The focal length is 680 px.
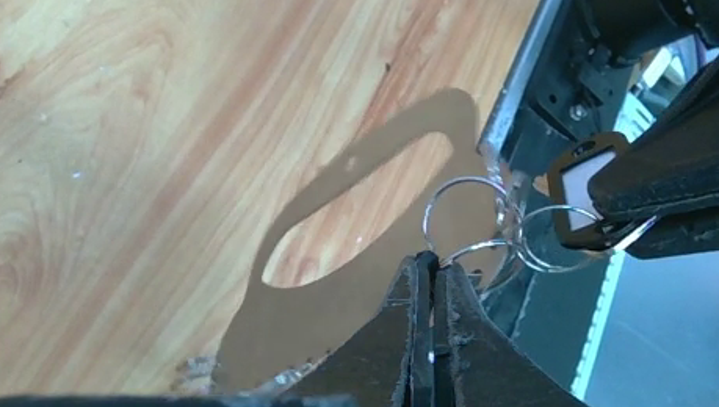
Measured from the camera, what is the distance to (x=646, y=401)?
419 millimetres

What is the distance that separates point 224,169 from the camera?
12.23 inches

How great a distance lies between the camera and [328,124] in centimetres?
34.0

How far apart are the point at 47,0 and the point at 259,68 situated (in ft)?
0.29

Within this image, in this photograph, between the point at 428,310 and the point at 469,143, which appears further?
the point at 469,143

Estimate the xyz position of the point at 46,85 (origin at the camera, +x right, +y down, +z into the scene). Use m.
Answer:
(-0.122, -0.047, 0.280)

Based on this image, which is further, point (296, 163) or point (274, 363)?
point (296, 163)

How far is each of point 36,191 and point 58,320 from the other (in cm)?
5.0

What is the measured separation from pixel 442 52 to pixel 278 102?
110mm

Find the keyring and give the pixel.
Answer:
(473, 212)

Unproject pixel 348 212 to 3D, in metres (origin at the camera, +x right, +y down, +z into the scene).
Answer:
(-0.004, 0.004, 0.338)

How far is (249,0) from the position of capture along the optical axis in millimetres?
330

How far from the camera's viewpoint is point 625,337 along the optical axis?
0.42 m

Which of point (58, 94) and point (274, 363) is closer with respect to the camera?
point (58, 94)

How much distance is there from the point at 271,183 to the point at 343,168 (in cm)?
4.0

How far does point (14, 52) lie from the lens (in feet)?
0.91

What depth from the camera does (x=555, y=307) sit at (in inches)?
15.36

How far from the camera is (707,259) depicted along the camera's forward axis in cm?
47.8
